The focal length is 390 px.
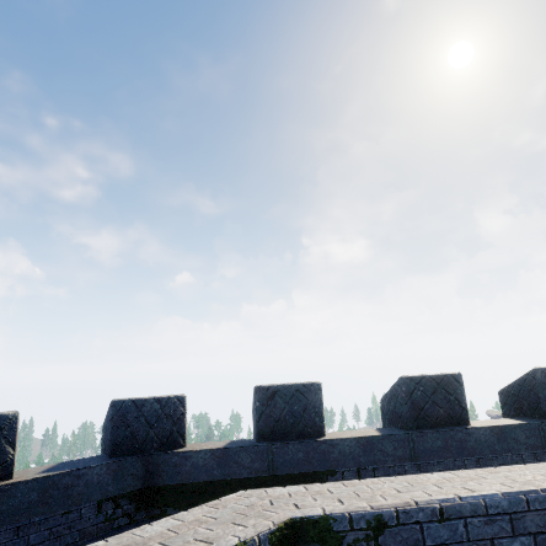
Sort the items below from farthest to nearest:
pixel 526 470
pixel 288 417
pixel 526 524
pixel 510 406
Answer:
pixel 510 406
pixel 288 417
pixel 526 470
pixel 526 524

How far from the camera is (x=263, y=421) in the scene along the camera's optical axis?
7498 millimetres

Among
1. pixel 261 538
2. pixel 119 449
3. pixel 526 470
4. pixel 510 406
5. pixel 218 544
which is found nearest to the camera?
pixel 218 544

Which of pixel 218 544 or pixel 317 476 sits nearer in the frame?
pixel 218 544

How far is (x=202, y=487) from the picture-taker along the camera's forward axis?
22.3 feet

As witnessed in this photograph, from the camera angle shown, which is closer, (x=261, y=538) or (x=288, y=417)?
(x=261, y=538)

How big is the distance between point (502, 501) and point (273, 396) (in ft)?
15.4

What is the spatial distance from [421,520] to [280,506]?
48.8 inches

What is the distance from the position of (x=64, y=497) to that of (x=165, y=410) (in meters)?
2.05

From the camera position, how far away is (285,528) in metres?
3.19

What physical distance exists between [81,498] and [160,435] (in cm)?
157

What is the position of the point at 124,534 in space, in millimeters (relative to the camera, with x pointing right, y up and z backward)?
(-1193, -2137, -3095)

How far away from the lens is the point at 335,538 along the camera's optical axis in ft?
10.7

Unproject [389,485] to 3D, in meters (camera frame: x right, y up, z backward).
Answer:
(1.21, -2.25, -3.99)

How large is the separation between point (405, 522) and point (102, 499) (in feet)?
16.3

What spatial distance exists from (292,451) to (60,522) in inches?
148

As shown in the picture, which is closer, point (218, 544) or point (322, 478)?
point (218, 544)

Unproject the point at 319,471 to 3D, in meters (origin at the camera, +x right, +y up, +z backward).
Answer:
(0.85, -3.71, -7.05)

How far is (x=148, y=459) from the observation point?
6.86m

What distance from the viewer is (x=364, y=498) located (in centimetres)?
359

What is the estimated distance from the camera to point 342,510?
334 cm

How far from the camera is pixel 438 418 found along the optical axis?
779cm

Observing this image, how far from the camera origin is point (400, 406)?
797cm
